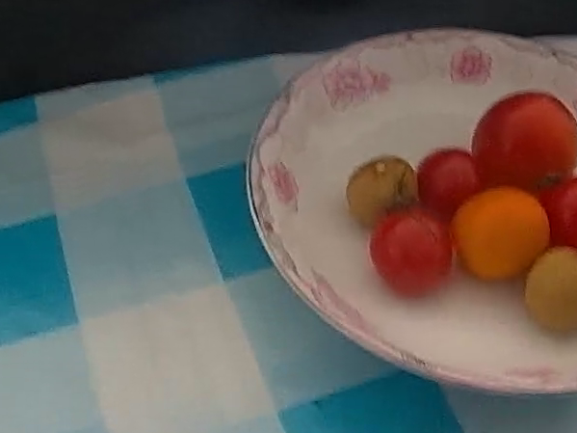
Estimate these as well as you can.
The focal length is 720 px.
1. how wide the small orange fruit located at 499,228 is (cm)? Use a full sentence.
Edge to edge, the small orange fruit located at 499,228 spans 3.4 cm.
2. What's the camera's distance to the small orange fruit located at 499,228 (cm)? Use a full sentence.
From where the picture was taken, the small orange fruit located at 499,228 is about 24.3 cm away.
